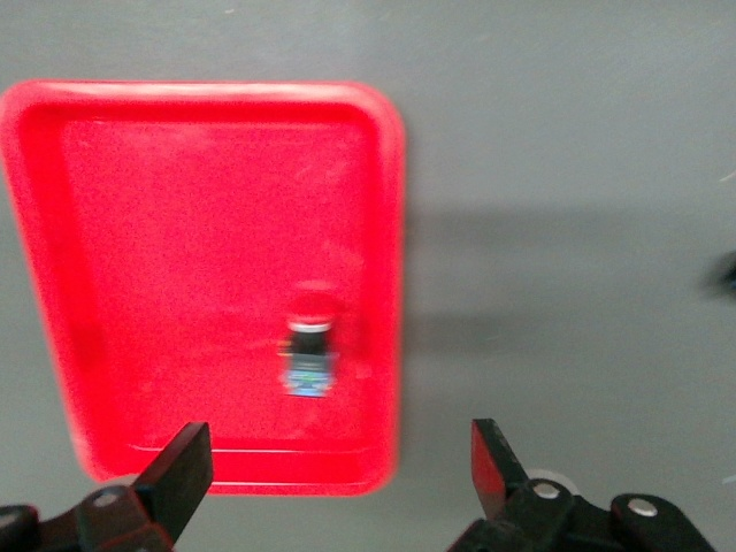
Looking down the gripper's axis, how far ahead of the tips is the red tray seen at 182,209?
around 17.9 cm
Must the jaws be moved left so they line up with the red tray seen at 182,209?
yes
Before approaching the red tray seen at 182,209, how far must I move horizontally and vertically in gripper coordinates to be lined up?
left: 13.2 cm, then up: 10.0 cm
